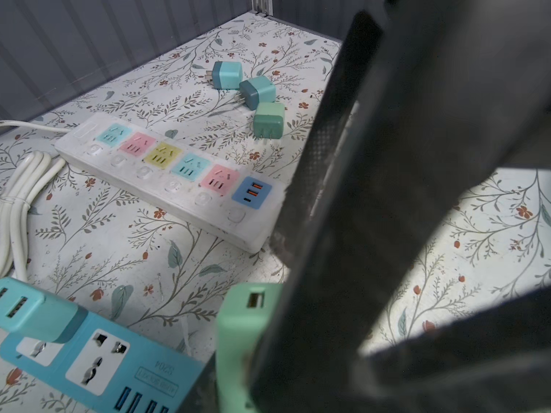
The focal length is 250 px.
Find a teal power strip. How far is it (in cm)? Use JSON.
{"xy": [128, 377], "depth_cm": 17.7}
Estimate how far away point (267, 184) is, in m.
0.269
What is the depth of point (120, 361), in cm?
18.3
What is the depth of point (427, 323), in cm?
22.0
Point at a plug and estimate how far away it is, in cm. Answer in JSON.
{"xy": [17, 306], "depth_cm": 16.0}
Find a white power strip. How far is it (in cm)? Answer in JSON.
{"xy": [208, 191], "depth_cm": 26.6}
